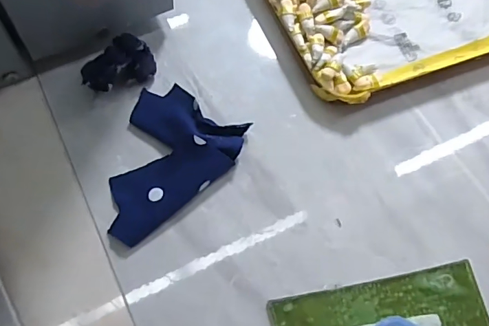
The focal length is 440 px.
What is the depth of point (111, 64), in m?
0.240
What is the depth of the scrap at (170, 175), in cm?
23.5
